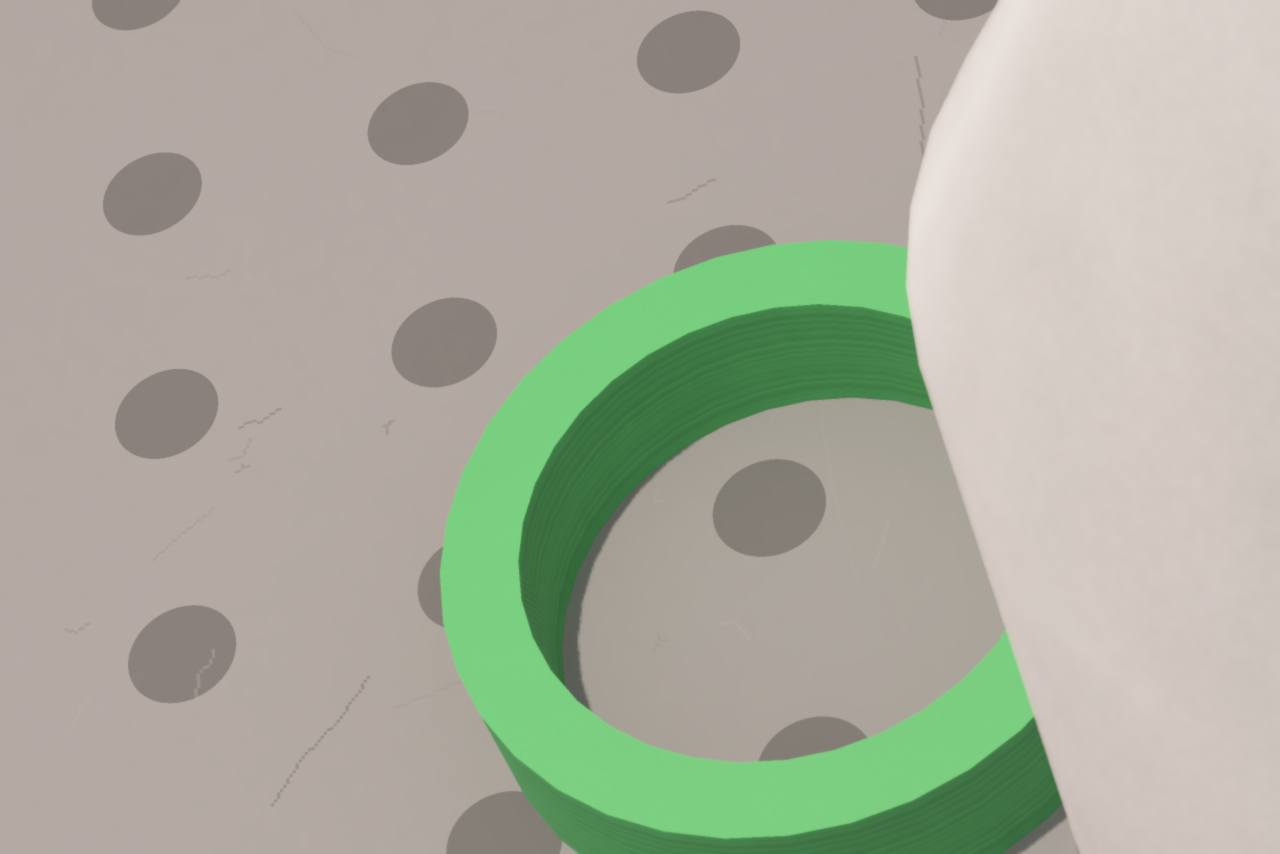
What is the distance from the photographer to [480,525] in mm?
562

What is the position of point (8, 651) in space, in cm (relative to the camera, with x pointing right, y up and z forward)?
(-9.7, -3.4, 60.1)

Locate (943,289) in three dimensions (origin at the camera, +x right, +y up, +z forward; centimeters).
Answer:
(2.3, 1.0, 29.4)

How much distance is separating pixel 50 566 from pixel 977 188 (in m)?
0.342

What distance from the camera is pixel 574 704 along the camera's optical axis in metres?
0.541

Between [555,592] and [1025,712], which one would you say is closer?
[1025,712]

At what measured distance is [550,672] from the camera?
54.5 centimetres

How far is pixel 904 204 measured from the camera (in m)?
0.607

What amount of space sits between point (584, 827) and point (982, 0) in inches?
6.40

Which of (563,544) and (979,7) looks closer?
(563,544)

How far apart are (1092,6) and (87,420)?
0.375 metres

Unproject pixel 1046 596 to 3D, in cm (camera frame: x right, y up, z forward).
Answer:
(3.0, -1.3, 29.3)

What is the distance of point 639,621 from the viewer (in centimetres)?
57.5

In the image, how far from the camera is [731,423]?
1.941 feet

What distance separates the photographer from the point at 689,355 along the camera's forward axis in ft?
1.891

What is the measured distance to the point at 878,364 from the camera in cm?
57.9

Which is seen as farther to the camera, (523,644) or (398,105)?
(398,105)

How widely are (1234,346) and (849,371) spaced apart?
0.317 metres

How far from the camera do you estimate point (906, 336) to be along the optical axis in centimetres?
56.9

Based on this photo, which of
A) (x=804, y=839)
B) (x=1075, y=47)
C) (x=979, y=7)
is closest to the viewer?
(x=1075, y=47)

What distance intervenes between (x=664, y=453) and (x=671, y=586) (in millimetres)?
23

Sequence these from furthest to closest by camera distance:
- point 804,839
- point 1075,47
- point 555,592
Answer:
point 555,592
point 804,839
point 1075,47
